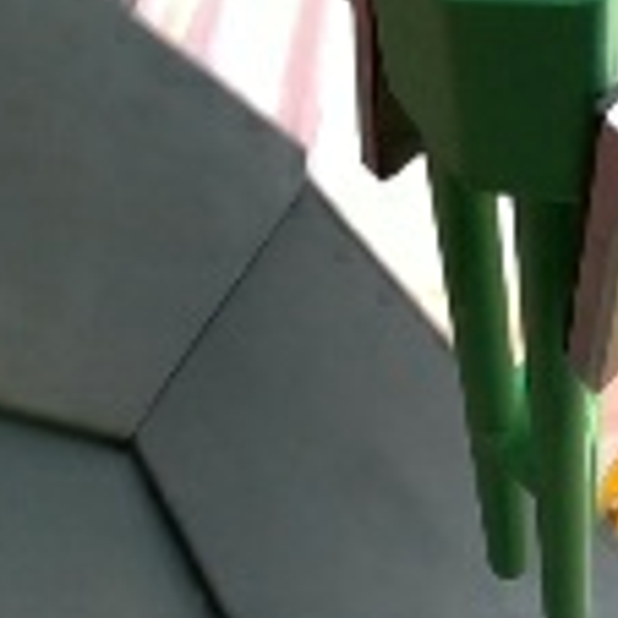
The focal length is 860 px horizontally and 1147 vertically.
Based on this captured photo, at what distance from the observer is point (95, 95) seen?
1.805 feet

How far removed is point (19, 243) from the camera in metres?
0.502

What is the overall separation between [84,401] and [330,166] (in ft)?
1.089

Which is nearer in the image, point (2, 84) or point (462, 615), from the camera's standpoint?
point (462, 615)

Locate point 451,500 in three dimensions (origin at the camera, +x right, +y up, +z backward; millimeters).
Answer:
(84, -85, -497)

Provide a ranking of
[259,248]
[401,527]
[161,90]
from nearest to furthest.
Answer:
[401,527] → [161,90] → [259,248]

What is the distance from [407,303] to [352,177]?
0.624 ft

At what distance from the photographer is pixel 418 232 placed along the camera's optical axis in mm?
700

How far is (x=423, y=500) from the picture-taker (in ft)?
1.633

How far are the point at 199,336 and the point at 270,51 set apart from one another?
360 mm

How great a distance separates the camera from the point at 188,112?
604mm

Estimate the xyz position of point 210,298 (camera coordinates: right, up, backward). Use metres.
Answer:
(-0.065, 0.005, -0.603)

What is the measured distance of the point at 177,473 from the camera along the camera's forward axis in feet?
1.728

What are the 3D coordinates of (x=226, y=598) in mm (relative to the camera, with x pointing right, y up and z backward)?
(-44, -119, -471)

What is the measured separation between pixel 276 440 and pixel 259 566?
2.78 inches

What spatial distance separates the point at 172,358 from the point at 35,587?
186 mm

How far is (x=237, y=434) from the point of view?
0.539m

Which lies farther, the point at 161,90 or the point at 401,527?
the point at 161,90

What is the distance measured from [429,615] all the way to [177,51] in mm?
329

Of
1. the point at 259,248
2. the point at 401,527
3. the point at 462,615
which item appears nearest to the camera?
the point at 462,615

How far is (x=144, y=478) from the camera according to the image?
54.1 centimetres

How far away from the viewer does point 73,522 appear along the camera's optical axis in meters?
0.463
